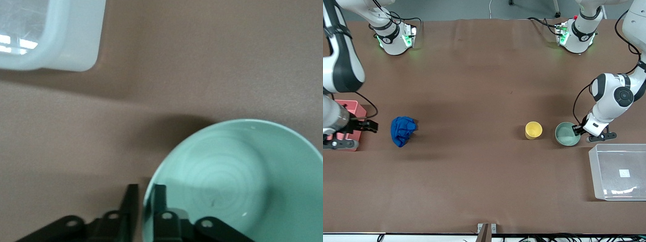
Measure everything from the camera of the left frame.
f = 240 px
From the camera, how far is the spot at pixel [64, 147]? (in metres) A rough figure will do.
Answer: 0.17 m.
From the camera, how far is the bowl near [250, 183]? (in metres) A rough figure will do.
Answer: 0.18 m.
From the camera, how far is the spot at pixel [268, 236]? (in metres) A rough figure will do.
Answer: 0.17 m.
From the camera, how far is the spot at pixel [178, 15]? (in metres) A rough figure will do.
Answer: 0.17 m.
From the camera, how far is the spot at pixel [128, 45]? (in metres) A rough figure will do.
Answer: 0.17 m.
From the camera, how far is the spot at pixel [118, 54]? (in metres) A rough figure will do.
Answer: 0.17 m.
